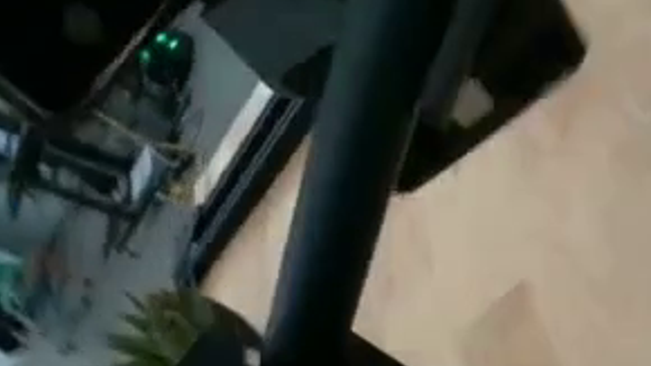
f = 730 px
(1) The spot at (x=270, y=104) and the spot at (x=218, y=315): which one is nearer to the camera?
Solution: The spot at (x=218, y=315)
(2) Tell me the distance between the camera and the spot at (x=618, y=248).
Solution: Approx. 29.7 cm
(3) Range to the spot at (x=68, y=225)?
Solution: Approx. 472.6 cm
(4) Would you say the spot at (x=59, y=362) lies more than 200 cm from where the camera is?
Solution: Yep
